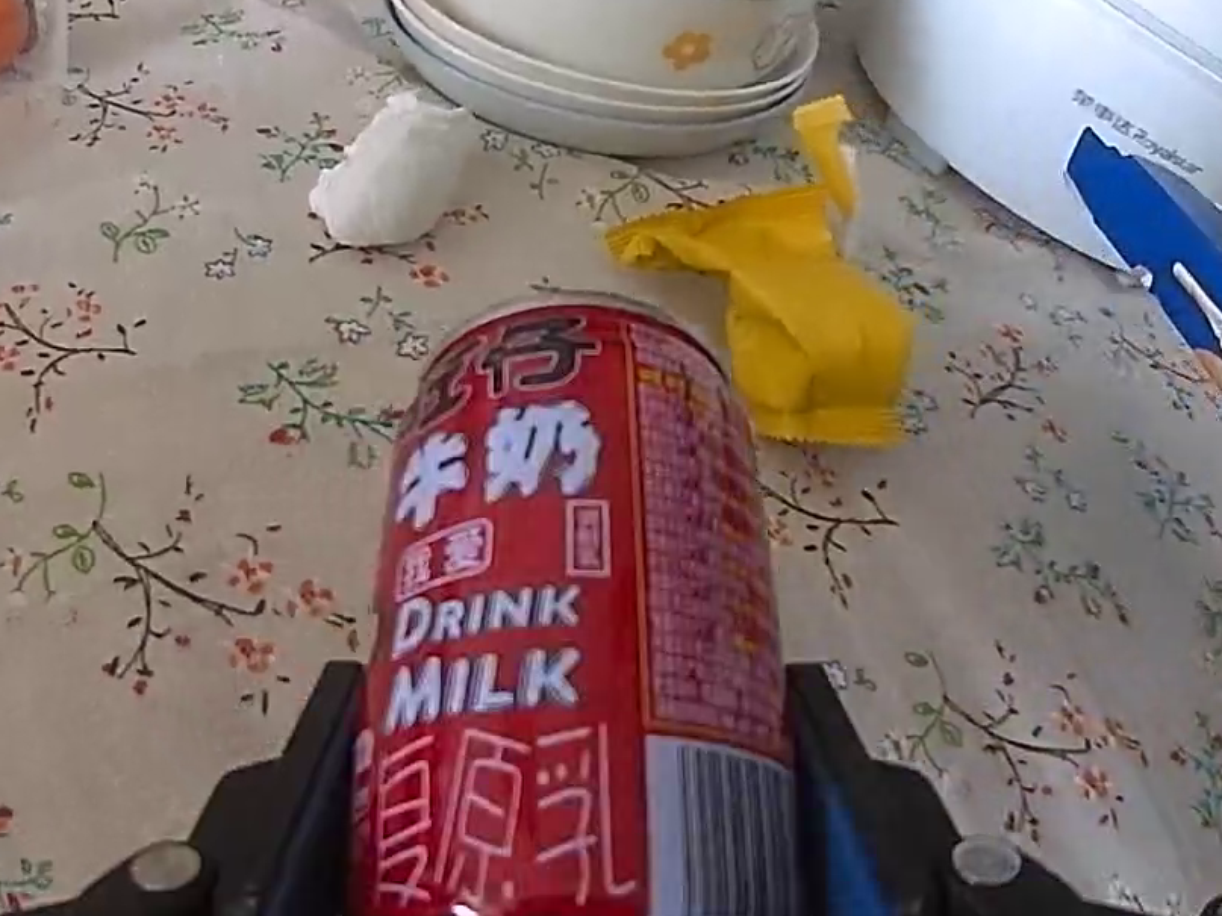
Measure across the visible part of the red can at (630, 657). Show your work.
True size ~ 4.3 cm
Edges: (373, 657), (780, 657)
Size in pixels = 780 - 373 = 407 px
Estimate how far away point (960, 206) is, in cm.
36.4
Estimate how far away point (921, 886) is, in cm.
7.1
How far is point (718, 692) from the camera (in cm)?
8.8
